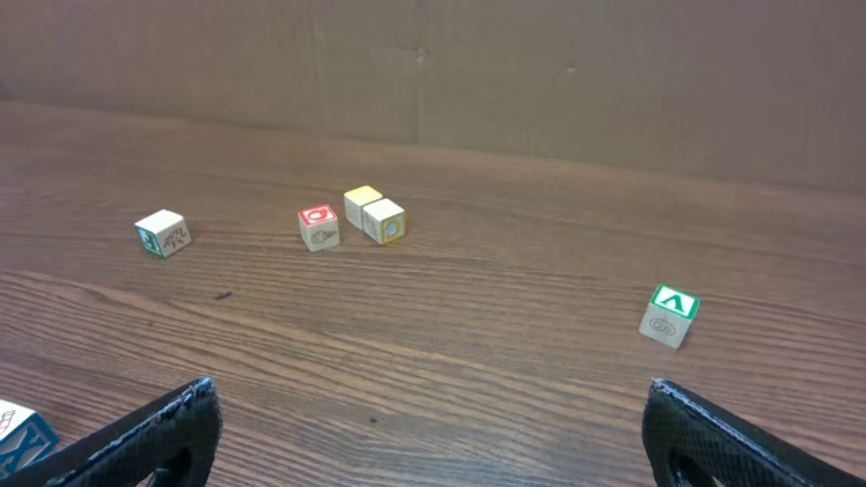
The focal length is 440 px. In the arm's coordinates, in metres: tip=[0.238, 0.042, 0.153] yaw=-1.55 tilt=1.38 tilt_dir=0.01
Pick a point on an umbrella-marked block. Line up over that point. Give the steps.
Umbrella-marked block: at (671, 309)
Where the gripper would land: below the picture
Gap right in the picture ≈ 0.173 m
Gap up in the picture ≈ 0.165 m
Picture right, in the arm's axes = (cos(yaw), sin(yaw)) = (cos(-1.55), sin(-1.55)) = (0.021, -1.000)
Picture up, in the arm's axes = (-sin(yaw), cos(yaw)) = (1.000, 0.021)
Move = gap right × picture right + gap up × picture up = 0.173 × (0.021, -1.000) + 0.165 × (1.000, 0.021) = (0.169, -0.170) m
Goal = tip + move = (0.238, 0.042) + (0.169, -0.170) = (0.407, -0.128) m
Length of the move = √(0.169² + (-0.170)²) = 0.240 m
Lined up before moving (within 0.02 m)? 0.240 ≥ 0.02, so no
